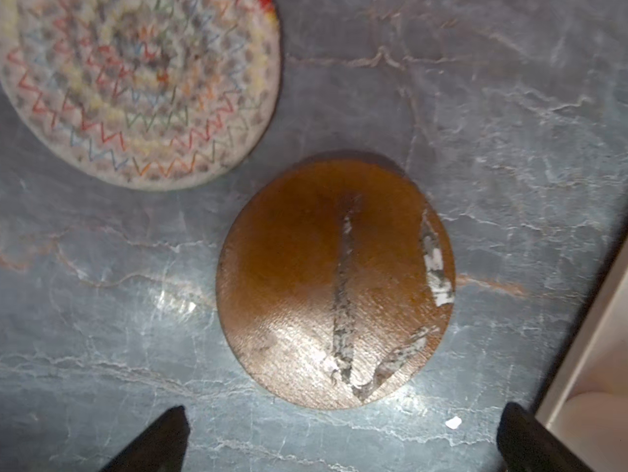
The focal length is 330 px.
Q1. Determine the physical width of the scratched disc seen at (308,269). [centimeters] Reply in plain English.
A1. To fit around the scratched disc seen at (308,269), the fingers should spread 10.9 centimetres.

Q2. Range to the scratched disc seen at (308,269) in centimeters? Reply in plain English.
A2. The range from the camera to the scratched disc seen at (308,269) is 14.8 centimetres.

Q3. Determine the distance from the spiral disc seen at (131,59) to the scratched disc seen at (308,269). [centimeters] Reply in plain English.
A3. The 3D distance between the spiral disc seen at (131,59) and the scratched disc seen at (308,269) comes to 10.6 centimetres.

